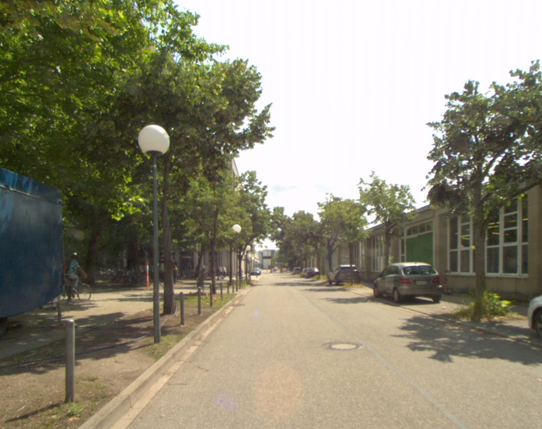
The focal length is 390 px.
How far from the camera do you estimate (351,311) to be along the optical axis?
1411 cm

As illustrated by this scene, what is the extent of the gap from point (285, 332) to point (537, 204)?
989cm

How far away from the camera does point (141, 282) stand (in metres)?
26.1

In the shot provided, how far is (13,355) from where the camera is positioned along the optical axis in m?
6.18

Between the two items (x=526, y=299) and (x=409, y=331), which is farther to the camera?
(x=526, y=299)

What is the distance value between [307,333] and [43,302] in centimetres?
586

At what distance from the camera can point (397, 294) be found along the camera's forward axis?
15.3 m

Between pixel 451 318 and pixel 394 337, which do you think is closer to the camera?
pixel 394 337

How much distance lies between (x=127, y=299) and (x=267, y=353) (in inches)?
454

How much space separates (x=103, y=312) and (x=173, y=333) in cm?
493

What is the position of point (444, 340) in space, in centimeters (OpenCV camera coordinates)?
(391, 283, 848)

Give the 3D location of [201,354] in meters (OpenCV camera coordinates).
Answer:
(-1.31, 2.65, 7.09)

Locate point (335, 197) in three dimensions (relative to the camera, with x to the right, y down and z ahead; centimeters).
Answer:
(611, -136, 3768)

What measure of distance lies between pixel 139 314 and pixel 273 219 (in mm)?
26169

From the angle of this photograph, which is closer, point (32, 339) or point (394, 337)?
point (32, 339)

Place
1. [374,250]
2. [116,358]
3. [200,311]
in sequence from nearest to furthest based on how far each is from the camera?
[116,358] → [200,311] → [374,250]

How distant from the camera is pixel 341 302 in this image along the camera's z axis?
57.8 ft

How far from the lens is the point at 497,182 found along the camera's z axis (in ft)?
36.4

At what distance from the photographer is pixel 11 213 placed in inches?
274

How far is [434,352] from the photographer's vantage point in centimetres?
715

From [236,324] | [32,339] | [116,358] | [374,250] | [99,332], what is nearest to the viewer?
[116,358]

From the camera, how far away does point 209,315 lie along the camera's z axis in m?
12.1

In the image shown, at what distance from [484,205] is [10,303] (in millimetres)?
11661
